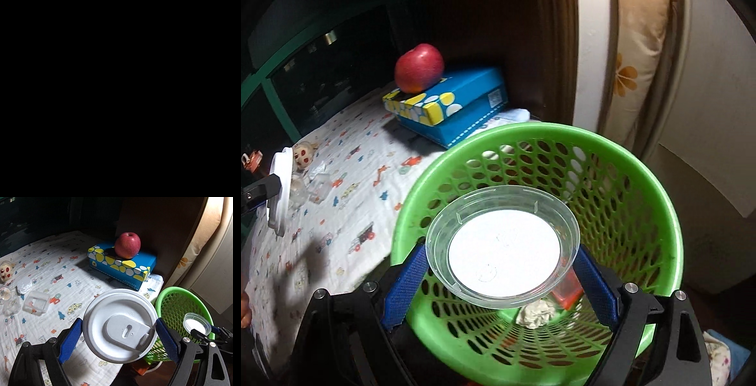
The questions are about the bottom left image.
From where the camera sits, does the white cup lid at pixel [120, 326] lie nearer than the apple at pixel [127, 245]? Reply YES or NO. YES
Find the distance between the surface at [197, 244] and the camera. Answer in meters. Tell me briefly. The range from the camera to the surface at [197, 244] is 0.460 m.
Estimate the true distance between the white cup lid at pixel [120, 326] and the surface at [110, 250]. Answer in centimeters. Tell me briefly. Straight-line distance, the white cup lid at pixel [120, 326] to the surface at [110, 250]: 30.9 cm.
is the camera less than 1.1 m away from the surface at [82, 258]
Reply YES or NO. YES
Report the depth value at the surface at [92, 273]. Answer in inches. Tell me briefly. The surface at [92, 273] has a depth from the camera of 15.2 in.
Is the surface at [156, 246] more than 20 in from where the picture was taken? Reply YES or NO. NO
